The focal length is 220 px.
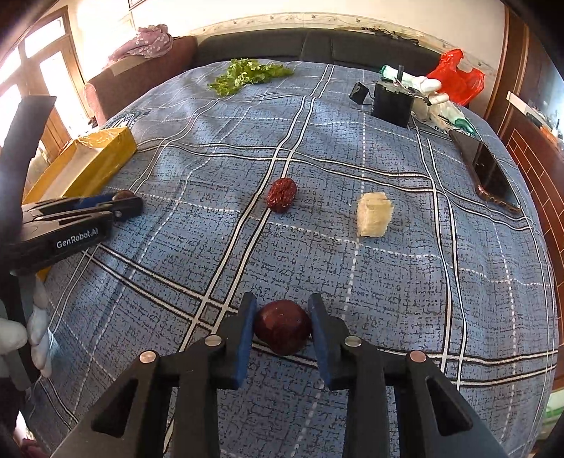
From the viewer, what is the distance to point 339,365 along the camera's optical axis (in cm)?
6.4

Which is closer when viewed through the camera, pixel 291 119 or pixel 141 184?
pixel 141 184

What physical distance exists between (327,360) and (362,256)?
8.6 cm

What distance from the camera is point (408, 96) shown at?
0.21 meters

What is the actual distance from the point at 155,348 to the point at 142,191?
0.524ft

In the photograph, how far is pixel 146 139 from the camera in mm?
262

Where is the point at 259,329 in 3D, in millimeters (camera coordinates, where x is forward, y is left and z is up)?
(101, 11, -50)

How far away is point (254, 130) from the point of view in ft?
0.79

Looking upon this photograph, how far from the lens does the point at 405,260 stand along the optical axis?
0.442 feet

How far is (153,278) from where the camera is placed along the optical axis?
0.14m

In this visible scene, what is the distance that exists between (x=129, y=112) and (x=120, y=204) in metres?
0.39

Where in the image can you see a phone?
(492, 175)

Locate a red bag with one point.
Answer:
(456, 77)

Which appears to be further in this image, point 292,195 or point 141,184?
point 141,184

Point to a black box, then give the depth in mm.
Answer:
(392, 100), 220 mm

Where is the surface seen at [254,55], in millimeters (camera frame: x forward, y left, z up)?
(1087, 174, 1142)

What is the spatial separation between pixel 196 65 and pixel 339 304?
5.889 ft

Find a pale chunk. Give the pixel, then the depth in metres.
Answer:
(375, 215), 0.133 metres

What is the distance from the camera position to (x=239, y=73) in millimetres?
383

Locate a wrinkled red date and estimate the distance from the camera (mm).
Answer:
(282,194), 160 mm

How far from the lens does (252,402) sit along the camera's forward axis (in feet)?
0.30

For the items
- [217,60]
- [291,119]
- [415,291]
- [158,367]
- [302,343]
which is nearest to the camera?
[158,367]
